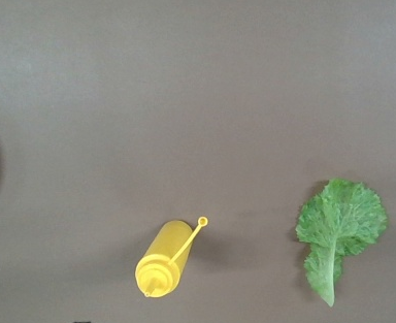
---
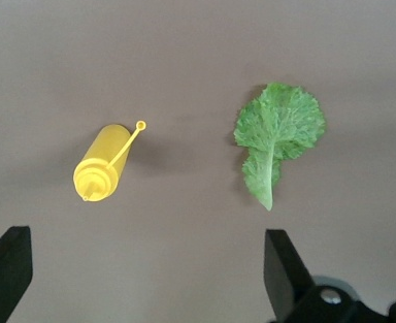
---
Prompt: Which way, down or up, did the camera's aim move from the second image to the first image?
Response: up

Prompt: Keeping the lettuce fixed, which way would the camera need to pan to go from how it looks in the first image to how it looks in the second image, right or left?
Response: right

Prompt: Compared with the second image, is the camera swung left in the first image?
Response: yes

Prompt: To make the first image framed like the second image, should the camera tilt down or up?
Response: down

